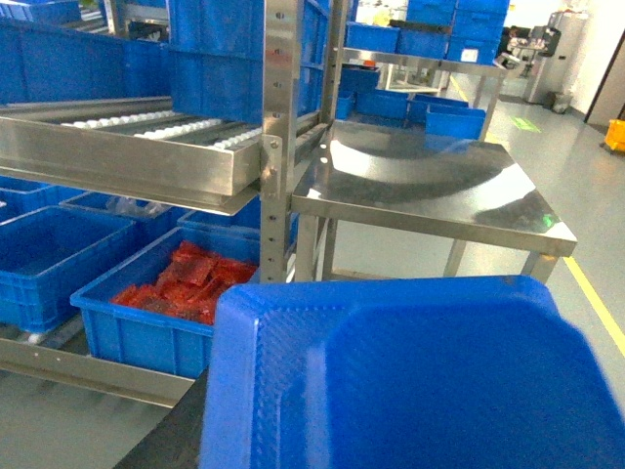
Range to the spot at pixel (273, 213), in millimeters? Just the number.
769
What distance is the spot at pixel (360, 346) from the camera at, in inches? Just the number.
2.6
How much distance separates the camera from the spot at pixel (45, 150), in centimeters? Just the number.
62.4
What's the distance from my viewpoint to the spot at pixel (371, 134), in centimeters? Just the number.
122.5
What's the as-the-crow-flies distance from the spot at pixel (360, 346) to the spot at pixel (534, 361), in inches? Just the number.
1.2
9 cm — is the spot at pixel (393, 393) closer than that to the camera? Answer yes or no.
Yes.
